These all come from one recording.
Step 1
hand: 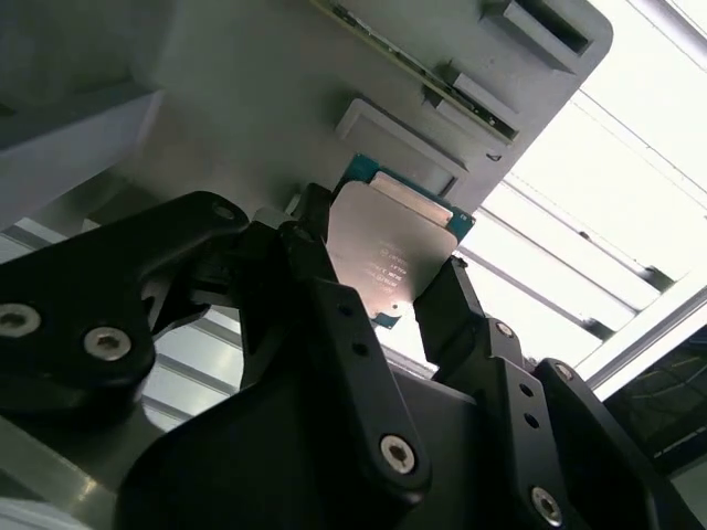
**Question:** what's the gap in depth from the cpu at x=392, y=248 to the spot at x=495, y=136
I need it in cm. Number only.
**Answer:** 2

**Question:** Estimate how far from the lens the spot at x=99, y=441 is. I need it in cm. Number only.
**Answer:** 6

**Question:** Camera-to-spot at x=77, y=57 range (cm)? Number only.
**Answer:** 17

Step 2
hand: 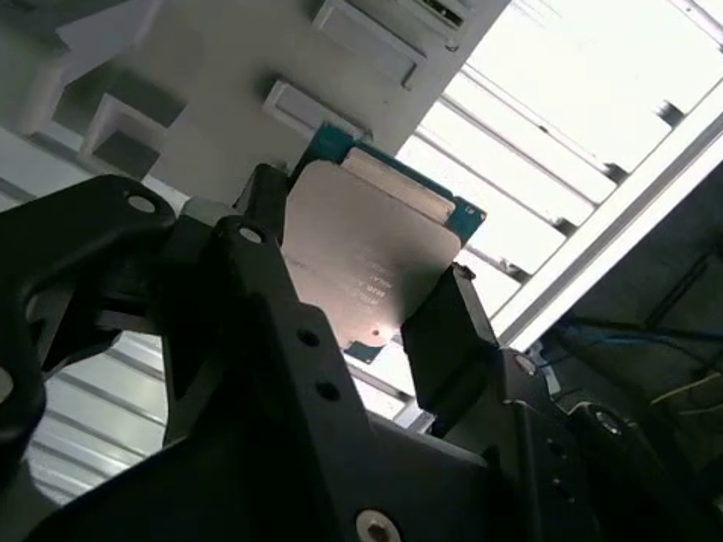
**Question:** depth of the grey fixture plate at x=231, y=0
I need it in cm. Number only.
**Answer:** 28

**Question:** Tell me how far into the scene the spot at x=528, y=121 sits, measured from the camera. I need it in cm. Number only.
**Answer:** 33

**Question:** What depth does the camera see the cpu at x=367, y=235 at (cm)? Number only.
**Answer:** 14

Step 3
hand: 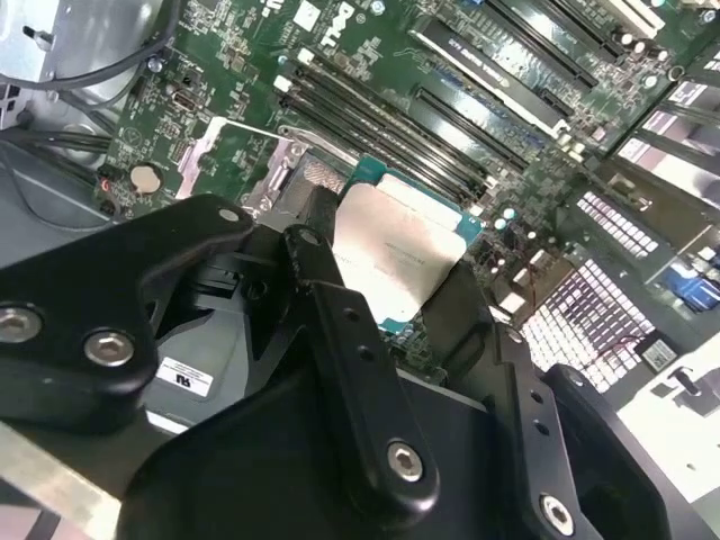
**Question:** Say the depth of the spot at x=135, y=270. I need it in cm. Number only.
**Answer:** 8

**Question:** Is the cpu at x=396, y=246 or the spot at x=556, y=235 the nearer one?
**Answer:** cpu at x=396, y=246

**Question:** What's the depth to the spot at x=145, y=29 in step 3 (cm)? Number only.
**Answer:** 28

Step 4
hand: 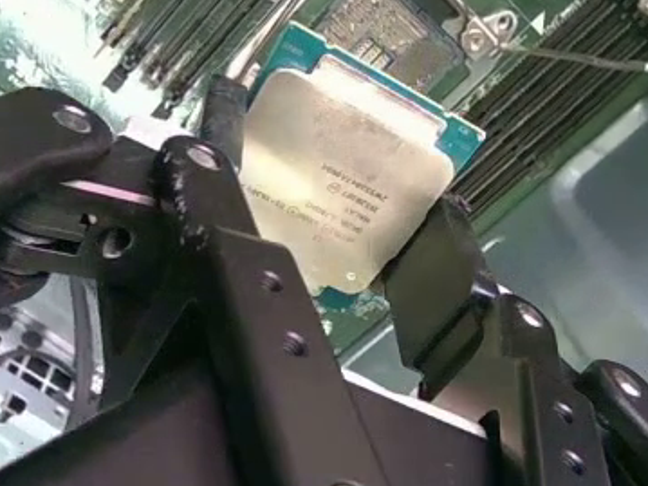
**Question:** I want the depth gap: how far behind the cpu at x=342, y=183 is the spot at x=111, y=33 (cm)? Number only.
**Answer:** 12

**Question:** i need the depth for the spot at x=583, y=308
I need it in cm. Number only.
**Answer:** 25

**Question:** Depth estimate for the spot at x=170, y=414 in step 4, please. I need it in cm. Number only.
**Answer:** 7

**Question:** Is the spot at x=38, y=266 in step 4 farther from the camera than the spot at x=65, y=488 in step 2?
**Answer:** Nope

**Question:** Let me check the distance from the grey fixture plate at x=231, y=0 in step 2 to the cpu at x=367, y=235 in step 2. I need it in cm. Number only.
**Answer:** 20

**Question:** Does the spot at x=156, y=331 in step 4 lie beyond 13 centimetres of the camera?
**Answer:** Nope

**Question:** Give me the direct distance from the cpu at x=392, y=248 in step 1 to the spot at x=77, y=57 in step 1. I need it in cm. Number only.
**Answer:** 15

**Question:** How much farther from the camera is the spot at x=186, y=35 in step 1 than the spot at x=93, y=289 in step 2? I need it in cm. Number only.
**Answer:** 7

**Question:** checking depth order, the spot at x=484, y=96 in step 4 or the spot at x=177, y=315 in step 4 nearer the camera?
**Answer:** spot at x=177, y=315 in step 4

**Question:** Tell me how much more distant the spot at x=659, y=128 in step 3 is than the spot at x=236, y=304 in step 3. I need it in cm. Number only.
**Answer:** 18

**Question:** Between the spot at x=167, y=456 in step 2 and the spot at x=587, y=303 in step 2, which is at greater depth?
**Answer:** spot at x=587, y=303 in step 2

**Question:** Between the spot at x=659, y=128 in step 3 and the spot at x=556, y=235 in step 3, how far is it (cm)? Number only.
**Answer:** 9

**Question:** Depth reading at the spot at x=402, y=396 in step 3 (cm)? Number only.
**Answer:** 7

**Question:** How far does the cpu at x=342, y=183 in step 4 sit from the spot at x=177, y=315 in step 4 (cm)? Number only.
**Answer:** 6

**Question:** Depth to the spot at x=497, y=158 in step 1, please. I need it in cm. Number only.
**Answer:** 19

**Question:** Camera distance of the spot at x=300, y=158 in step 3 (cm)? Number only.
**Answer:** 30

